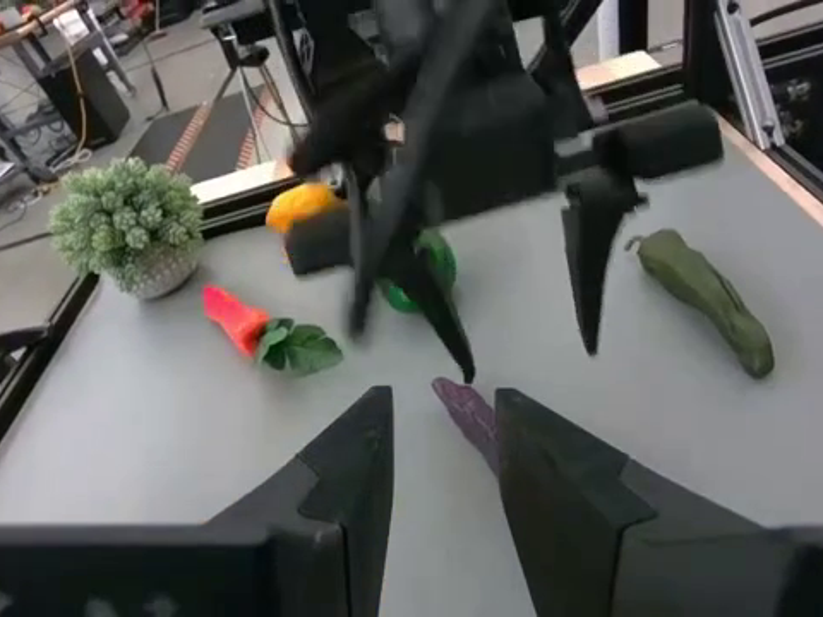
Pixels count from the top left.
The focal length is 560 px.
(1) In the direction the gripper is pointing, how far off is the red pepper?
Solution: 34.6 centimetres
